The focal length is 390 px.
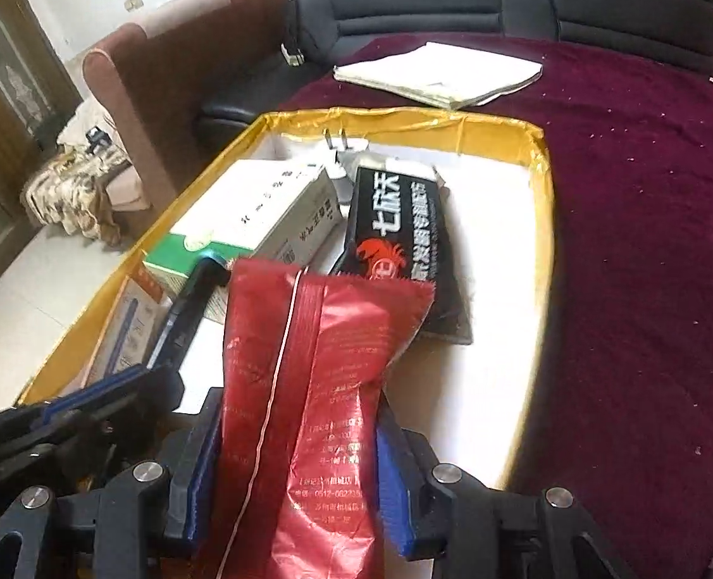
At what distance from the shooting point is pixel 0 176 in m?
1.839

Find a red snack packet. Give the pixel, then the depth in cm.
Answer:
(310, 367), 12.3 cm

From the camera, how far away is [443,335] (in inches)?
6.92

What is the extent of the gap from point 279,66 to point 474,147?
134.5 centimetres

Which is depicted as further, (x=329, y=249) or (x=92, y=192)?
(x=92, y=192)

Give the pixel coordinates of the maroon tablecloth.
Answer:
(679, 271)

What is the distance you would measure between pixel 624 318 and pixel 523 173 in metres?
0.122

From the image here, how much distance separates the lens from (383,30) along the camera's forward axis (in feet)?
3.953

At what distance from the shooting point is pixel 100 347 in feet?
0.553

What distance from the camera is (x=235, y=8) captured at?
1160mm

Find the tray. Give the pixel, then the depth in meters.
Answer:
[543,240], 0.162 meters

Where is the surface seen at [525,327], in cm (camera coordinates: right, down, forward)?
(8.3, 1.8, 17.7)

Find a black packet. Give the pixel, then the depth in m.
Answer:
[400, 240], 0.181 m

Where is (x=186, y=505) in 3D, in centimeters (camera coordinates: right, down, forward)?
(-3.5, 4.6, 6.8)

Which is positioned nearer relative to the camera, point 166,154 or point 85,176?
point 166,154

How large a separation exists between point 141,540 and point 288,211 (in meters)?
0.175

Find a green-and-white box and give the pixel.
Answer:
(248, 221)

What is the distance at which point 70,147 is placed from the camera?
6.055 feet

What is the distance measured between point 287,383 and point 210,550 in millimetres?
58

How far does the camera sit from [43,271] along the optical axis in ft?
5.876

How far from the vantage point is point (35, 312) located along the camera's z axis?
155.7cm
